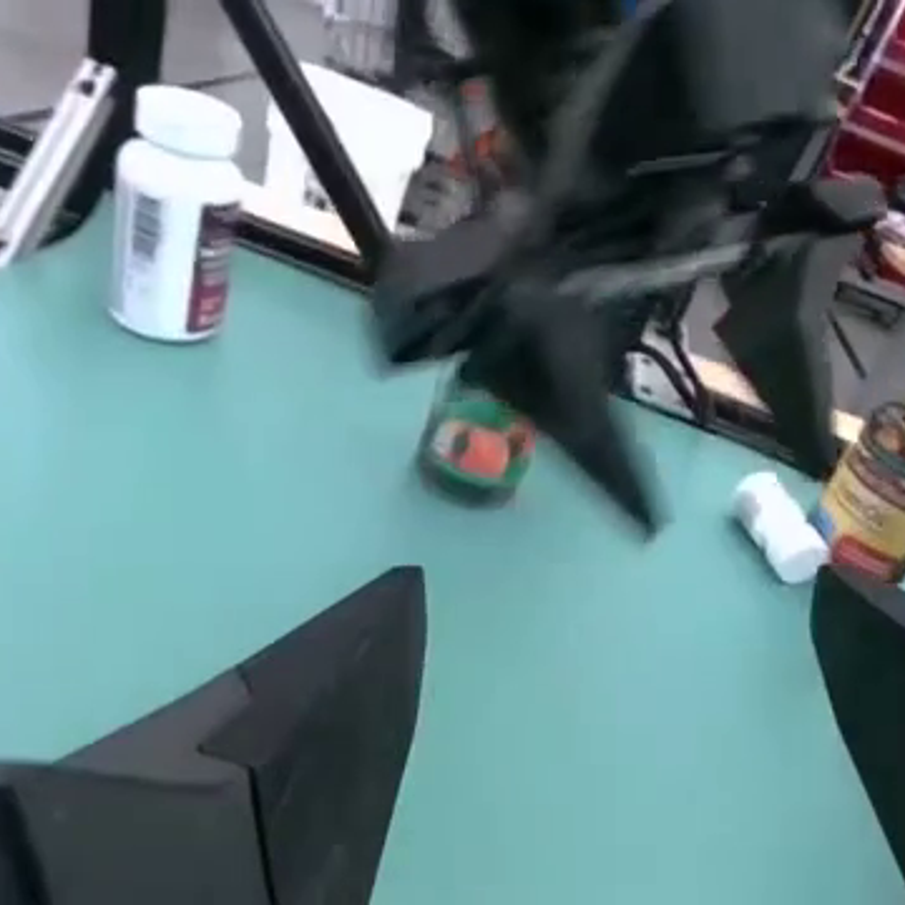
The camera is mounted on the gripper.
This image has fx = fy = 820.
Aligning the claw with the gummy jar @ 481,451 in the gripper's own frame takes 4.0 cm left and 8.9 cm down.
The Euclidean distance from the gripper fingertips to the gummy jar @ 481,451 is 31.7 cm.
